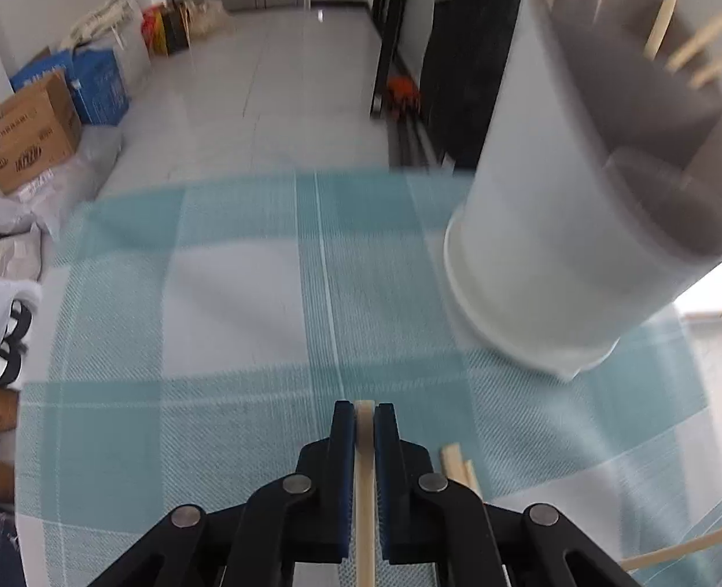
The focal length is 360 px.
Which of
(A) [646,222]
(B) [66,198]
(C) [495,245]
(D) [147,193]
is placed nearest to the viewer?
(A) [646,222]

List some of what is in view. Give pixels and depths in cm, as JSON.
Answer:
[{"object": "teal checked tablecloth", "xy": [247, 309], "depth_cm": 16.7}, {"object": "pale wooden chopstick", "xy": [365, 512], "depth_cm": 10.7}, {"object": "white utensil holder", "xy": [548, 234], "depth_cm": 10.6}]

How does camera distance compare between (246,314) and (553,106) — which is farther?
(246,314)

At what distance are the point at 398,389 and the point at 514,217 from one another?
0.09 m

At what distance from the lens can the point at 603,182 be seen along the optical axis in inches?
3.00

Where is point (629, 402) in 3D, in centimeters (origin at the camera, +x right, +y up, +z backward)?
(15.9, -6.0, -15.9)

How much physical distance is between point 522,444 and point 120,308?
214mm

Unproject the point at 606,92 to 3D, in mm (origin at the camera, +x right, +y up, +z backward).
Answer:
(92, 80, -96)

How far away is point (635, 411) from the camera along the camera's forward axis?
0.16m

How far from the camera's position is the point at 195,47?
1264mm

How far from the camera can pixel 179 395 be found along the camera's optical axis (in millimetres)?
141

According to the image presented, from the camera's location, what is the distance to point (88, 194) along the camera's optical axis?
70.2 cm

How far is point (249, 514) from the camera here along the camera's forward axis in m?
0.06

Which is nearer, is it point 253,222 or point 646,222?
point 646,222

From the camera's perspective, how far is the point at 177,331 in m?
0.16

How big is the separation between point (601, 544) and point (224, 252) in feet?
0.84

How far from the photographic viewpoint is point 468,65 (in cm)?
35.2

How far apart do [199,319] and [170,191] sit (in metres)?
0.10
